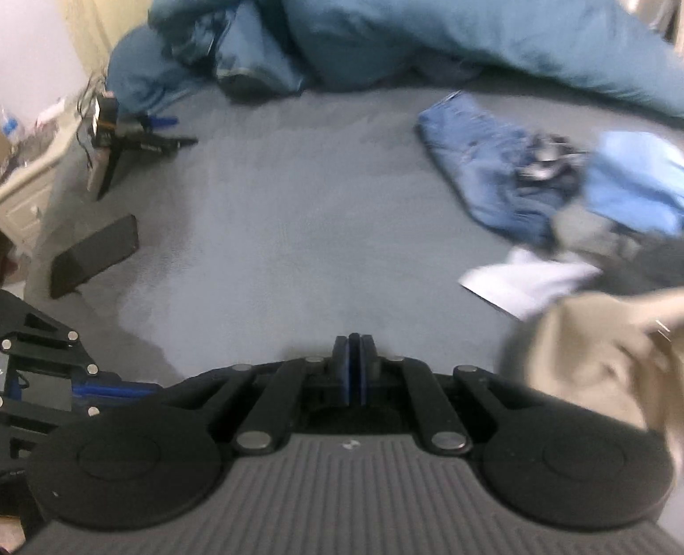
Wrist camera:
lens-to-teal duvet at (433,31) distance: 36.1 cm.
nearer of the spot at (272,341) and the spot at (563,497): The spot at (563,497).
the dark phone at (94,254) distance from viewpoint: 37.1 cm.
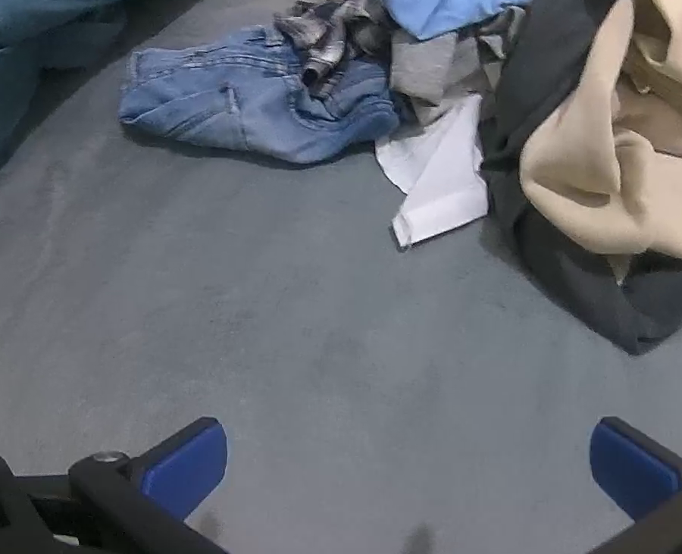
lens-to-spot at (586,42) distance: 33.5 cm.
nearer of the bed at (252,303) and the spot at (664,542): The spot at (664,542).
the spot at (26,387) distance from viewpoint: 33.5 cm.
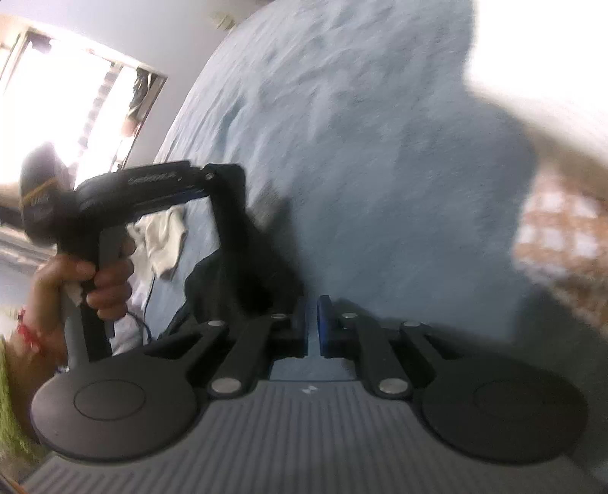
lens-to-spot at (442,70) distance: 12.0 cm.
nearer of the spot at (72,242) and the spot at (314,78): The spot at (72,242).
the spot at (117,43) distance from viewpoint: 123.3 cm.
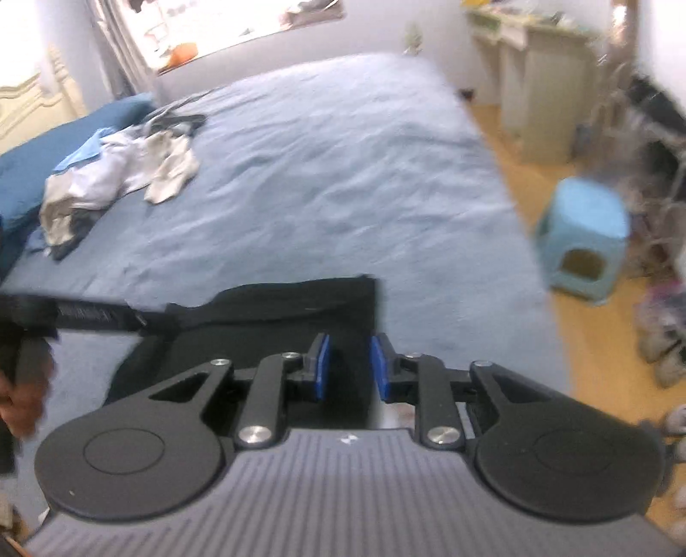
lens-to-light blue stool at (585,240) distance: 68.1 cm.
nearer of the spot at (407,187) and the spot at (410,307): The spot at (410,307).
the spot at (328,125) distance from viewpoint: 70.8 cm.
